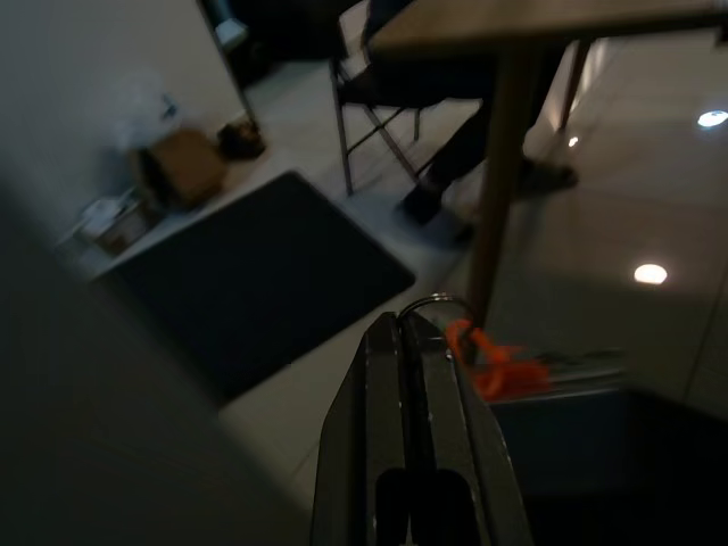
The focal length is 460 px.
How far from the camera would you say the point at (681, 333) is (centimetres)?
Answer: ~90 centimetres
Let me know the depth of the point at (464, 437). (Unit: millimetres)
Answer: ~72 millimetres
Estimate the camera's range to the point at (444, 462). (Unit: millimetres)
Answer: ~68 millimetres
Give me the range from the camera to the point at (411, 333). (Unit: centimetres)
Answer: ~9 centimetres
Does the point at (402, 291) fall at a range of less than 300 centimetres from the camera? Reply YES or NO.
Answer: YES
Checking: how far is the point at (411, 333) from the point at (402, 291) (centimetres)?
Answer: ~107 centimetres
